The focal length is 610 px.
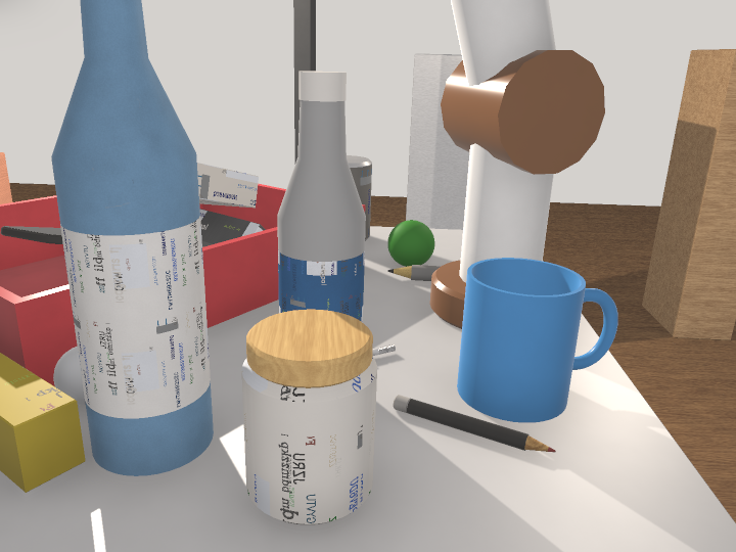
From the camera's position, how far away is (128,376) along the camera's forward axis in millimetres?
340

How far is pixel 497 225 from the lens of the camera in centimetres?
55.3

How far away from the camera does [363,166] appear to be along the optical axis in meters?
0.79

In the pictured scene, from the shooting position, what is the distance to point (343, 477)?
32.1cm

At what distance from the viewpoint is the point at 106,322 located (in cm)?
32.8

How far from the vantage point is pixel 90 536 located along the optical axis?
31.7 centimetres

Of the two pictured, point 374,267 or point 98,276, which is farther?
point 374,267

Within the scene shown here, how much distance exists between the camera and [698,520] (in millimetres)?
346

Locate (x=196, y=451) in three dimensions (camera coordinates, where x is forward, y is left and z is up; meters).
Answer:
(0.380, 0.107, -0.110)

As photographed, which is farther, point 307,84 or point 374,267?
point 374,267

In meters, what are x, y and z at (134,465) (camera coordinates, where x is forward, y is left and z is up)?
(0.360, 0.139, -0.113)

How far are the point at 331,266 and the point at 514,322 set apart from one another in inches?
5.03

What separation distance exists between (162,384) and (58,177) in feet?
0.42

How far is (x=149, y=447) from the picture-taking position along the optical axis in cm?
35.8

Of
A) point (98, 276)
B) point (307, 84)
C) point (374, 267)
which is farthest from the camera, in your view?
point (374, 267)

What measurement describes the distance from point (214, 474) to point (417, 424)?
14.1 cm

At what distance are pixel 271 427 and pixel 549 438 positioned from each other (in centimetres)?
20.5

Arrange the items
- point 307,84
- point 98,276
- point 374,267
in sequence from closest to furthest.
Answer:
point 98,276 < point 307,84 < point 374,267

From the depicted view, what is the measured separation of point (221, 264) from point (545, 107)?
1.024 ft

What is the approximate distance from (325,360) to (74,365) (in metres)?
0.21

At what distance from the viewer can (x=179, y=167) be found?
32.1 cm

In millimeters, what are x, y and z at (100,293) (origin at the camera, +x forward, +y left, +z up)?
(323, 144, -10)
